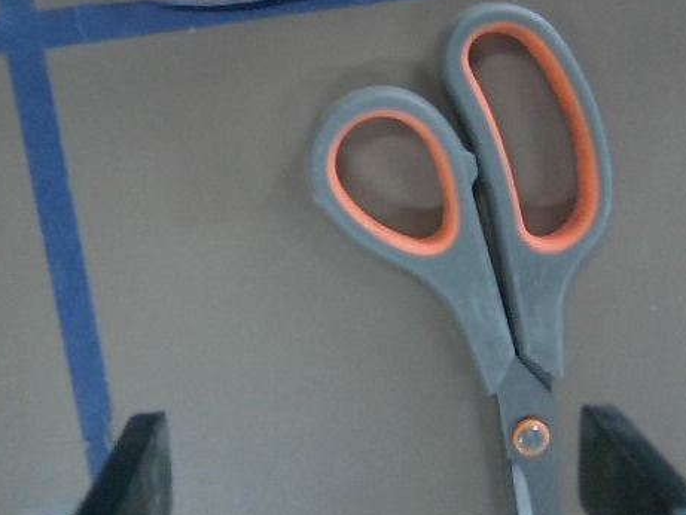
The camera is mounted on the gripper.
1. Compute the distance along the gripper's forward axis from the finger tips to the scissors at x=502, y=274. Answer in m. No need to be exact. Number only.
0.03
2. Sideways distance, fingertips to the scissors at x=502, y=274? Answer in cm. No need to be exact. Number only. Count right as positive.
4
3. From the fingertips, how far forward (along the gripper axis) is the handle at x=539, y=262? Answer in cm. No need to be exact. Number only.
3
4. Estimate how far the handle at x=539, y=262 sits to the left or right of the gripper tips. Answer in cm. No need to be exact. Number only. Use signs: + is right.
5
